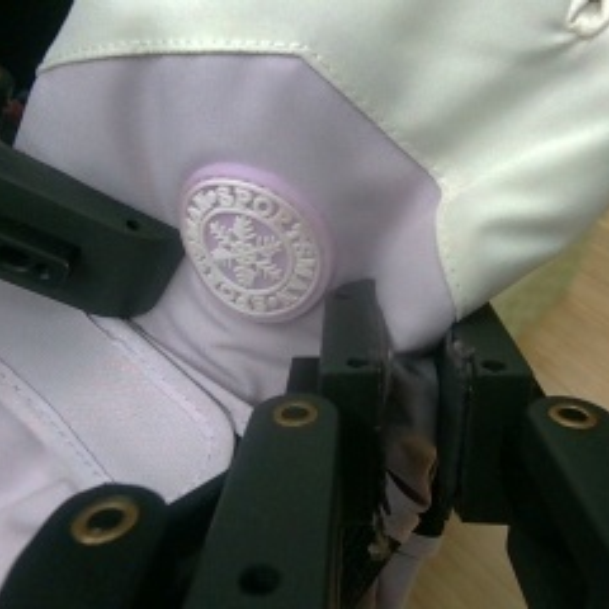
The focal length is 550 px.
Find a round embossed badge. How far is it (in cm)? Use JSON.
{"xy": [255, 242], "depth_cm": 8.5}
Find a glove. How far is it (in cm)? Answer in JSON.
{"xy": [397, 145], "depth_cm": 7.7}
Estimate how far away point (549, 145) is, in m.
0.072
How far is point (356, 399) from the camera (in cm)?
6.8
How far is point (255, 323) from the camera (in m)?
0.093
